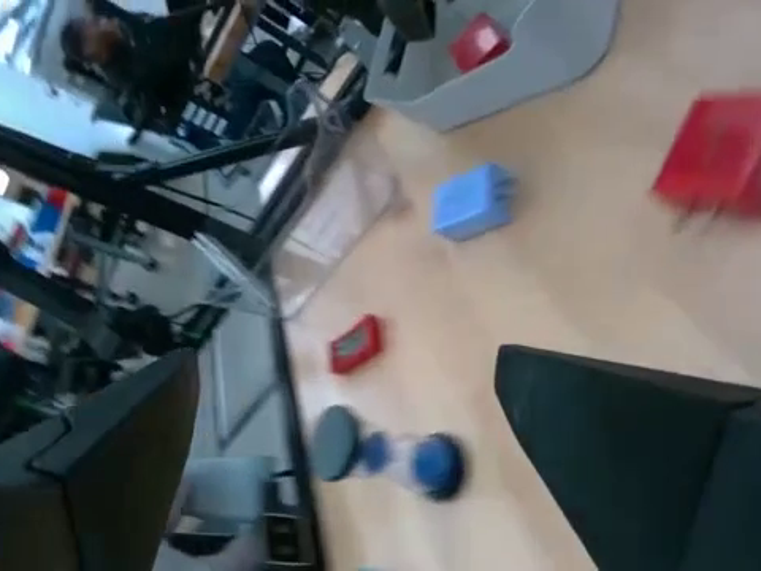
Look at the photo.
<question>Viewing the camera frame correctly, on which side of the gripper is the red block at (x=745, y=129), left or right?</question>
<answer>right</answer>
<question>Suppose the picture is reflected across a vertical line. Would the red block at (x=745, y=129) then sit to the left or right of the dark round cap at (x=336, y=430)?</question>
<answer>left</answer>
